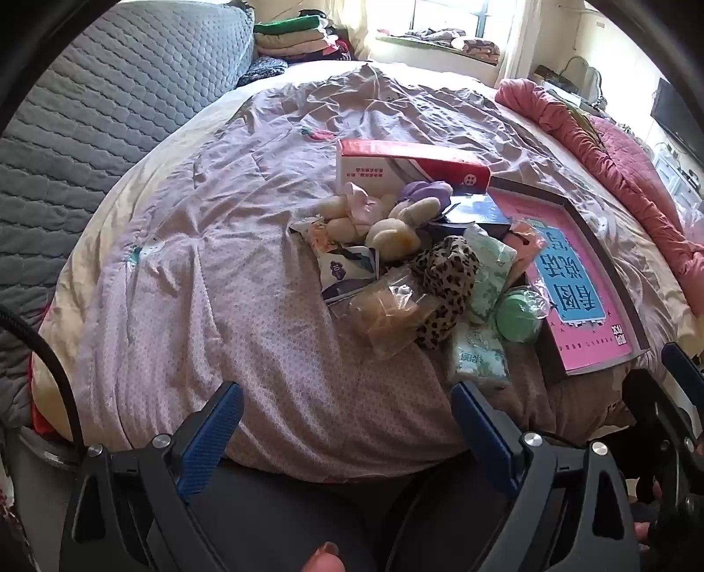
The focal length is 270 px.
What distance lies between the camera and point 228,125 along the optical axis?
0.478 metres

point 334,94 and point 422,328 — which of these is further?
point 334,94

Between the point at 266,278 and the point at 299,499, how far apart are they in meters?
0.195

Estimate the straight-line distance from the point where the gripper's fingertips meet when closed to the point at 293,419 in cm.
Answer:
8.1

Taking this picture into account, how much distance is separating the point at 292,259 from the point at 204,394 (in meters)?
0.148

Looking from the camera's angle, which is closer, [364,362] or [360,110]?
[364,362]

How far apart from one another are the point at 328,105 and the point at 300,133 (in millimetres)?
151

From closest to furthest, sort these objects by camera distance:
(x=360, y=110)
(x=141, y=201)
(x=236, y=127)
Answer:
1. (x=141, y=201)
2. (x=236, y=127)
3. (x=360, y=110)

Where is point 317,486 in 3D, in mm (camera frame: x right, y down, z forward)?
(-26, 148, 188)

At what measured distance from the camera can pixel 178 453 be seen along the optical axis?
0.059 meters

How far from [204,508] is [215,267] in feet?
0.720

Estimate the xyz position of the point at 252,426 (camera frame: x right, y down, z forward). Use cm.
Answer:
(-7.2, 8.8, 17.8)

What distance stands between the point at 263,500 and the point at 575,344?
0.334 m

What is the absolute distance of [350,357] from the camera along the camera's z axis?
0.207m

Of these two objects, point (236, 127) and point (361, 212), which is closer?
point (361, 212)

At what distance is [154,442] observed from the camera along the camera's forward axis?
6.2 cm

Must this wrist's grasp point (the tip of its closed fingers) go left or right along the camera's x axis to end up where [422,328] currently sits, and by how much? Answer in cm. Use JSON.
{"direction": "right", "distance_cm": 5.7}

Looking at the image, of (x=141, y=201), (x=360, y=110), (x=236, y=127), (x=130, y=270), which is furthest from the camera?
(x=360, y=110)

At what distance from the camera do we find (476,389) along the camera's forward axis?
0.316 feet

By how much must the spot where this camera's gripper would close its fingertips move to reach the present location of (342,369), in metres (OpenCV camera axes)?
(-0.005, 0.012, 0.072)

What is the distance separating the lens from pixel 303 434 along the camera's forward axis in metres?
0.180

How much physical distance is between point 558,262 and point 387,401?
300mm

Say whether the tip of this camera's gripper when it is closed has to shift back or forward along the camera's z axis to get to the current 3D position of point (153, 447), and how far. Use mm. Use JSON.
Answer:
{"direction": "back", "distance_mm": 72}

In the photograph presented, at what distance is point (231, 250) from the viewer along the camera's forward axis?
26.0 centimetres

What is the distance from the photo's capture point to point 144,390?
178 mm

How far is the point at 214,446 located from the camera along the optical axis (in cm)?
7.8

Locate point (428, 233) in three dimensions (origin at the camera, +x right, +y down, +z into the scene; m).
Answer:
(0.071, -0.067, 0.230)
